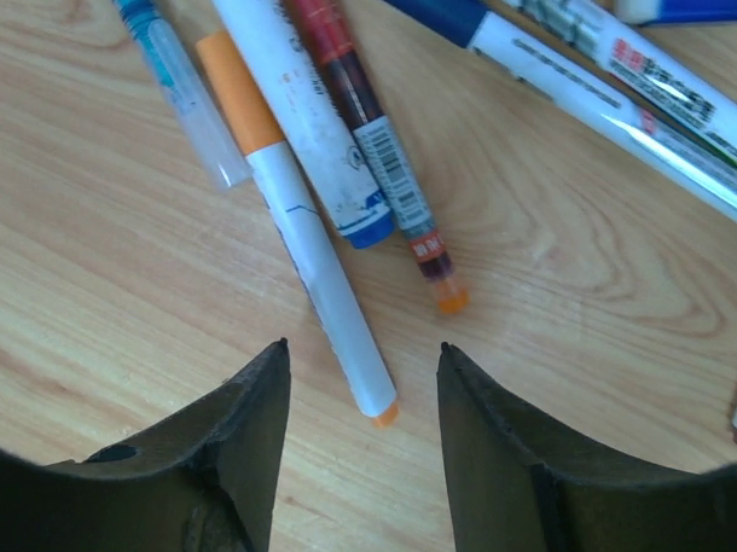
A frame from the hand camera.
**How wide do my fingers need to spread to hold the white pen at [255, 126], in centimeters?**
1.2 centimeters

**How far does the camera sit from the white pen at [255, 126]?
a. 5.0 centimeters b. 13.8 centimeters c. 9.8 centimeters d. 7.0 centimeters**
b. 13.8 centimeters

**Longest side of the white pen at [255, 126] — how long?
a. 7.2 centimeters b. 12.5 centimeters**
b. 12.5 centimeters

